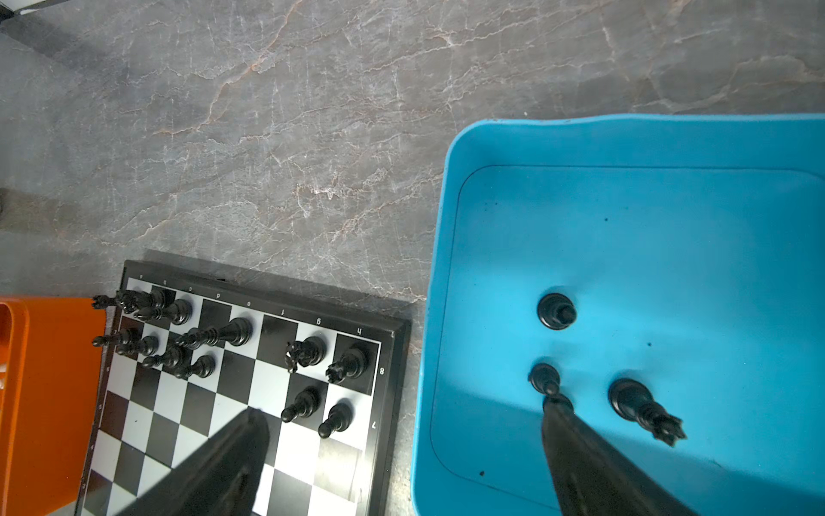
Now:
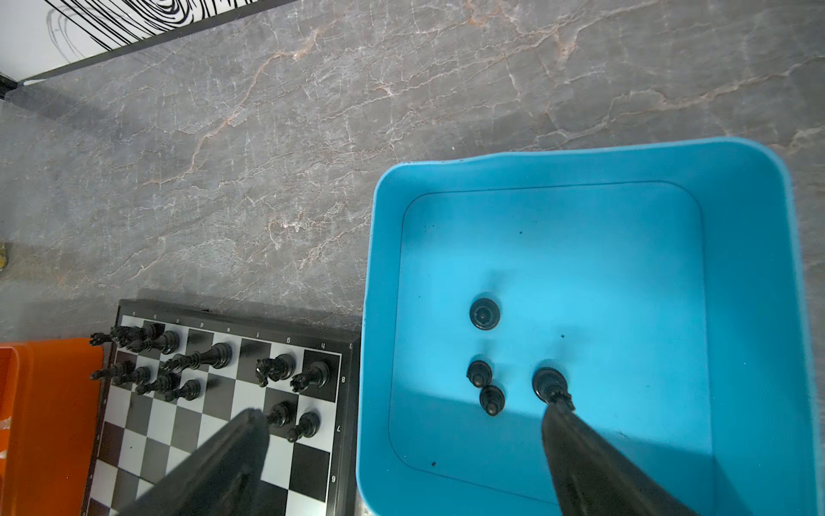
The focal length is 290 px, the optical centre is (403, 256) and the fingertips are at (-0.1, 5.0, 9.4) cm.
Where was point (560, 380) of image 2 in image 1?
[647, 395]
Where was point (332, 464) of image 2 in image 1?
[365, 462]
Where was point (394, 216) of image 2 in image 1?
[455, 188]
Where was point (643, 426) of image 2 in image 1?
[743, 457]
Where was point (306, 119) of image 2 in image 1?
[345, 69]
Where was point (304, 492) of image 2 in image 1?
[330, 489]
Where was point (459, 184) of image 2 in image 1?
[538, 156]
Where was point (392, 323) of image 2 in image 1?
[443, 312]
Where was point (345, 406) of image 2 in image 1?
[382, 401]
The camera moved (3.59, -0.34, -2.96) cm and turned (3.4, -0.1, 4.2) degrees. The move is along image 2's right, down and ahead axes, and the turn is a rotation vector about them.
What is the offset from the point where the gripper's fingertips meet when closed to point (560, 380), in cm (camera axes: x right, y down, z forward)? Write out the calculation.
Match in image 1: (647, 395)
Lens distortion: small
Corrected for the turn = (647, 395) rotated by (-3.4, 0.1, -4.2) degrees = (665, 398)
Parallax in x = 665 - 560 = 105 px
Pixels from centre = 665 - 403 = 262 px
Depth = (focal length * move right - pixels from centre * move ahead) / parallax = (290 * 3.59 - 262 * (-2.96)) / 105 = (1041.1 - (-775.52)) / 105 = 1816.62 / 105 = 17.3 cm
Right of the camera ≈ 9.4 cm
Down from the camera ≈ 6.9 cm
From the fingertips = (right, down, depth) - fingertips = (9.4, 6.9, 17.3) - (-0.1, 5.0, 9.4) = (9.5, 1.9, 7.9) cm
Would the fingertips close on that exact spot? no
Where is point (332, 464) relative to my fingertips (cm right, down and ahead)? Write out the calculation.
Match in image 1: (365, 462)
Lens distortion: small
Corrected for the turn = (365, 462) rotated by (-3.4, 0.1, -4.2) degrees = (380, 491)
Parallax in x = 380 - 332 = 48 px
Pixels from centre = 380 - 403 = -23 px
Depth = (focal length * move right - pixels from centre * move ahead) / parallax = (290 * 3.59 - (-23) * (-2.96)) / 48 = (1041.1 - 68.08) / 48 = 973.02 / 48 = 20.3 cm
Right of the camera ≈ -4.9 cm
Down from the camera ≈ 13.7 cm
From the fingertips = (right, down, depth) - fingertips = (-4.9, 13.7, 20.3) - (-0.1, 5.0, 9.4) = (-4.8, 8.7, 10.9) cm
Would the fingertips close on that exact spot? no
